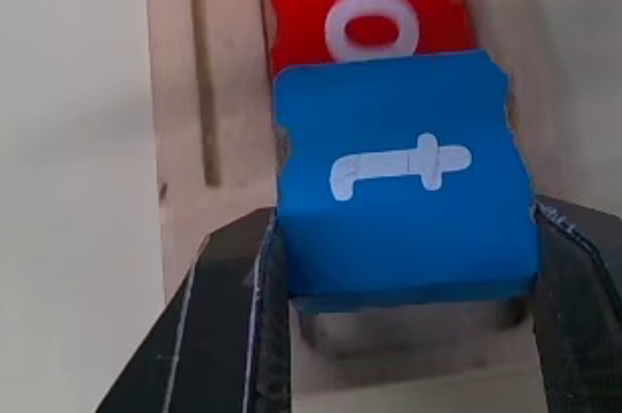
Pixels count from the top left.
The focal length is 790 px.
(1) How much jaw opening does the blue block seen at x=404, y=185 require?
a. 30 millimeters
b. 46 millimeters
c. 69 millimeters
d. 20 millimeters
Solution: a
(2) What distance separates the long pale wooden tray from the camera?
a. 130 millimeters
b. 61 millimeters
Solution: a
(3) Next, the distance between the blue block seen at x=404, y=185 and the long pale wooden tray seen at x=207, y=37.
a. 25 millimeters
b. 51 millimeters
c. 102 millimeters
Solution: b
